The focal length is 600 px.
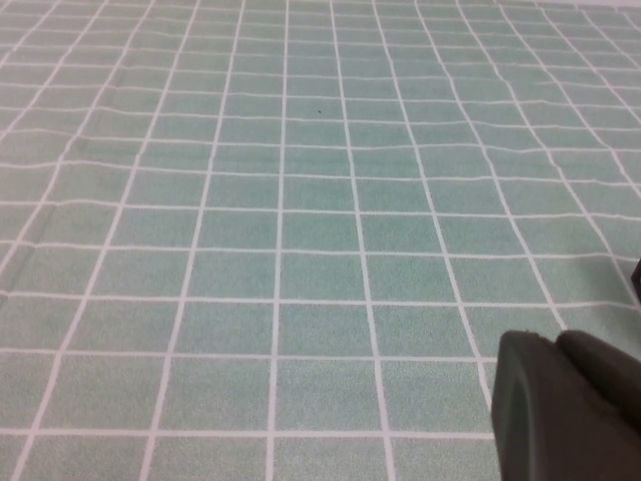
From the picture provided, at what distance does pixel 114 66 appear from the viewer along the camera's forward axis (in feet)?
1.77

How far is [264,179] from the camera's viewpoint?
1.341ft

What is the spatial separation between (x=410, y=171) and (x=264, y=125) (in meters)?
0.12

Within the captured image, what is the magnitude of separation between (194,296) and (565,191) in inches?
10.07

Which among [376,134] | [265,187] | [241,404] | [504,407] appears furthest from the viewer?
[376,134]

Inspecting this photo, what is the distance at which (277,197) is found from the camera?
0.39 metres

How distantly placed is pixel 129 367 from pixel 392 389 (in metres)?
0.12

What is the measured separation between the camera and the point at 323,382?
279 mm

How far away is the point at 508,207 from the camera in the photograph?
1.287 ft

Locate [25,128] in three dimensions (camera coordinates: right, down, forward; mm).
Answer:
(-214, -89, 449)

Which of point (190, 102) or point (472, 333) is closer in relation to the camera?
point (472, 333)

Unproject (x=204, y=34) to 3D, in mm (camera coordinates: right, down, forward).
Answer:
(-111, -213, 603)

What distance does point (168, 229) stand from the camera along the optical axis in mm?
363

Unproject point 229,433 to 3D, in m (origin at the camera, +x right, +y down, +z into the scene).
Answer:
(-0.037, 0.078, 0.257)

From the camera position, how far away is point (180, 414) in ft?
0.86

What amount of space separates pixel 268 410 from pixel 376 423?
0.05 m

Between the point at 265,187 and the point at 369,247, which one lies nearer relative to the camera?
the point at 369,247

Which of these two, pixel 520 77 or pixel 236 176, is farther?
pixel 520 77

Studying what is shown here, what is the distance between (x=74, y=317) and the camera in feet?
1.00

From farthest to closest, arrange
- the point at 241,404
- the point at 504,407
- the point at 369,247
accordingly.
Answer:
1. the point at 369,247
2. the point at 241,404
3. the point at 504,407

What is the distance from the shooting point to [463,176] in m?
0.42

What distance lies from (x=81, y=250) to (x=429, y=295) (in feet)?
0.65

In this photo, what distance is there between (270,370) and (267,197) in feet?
0.47
